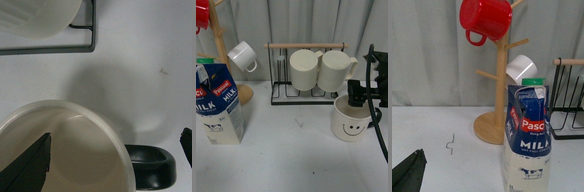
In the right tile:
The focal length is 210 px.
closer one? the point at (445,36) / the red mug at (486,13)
red mug at (486,13)
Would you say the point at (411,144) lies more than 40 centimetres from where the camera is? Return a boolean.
True
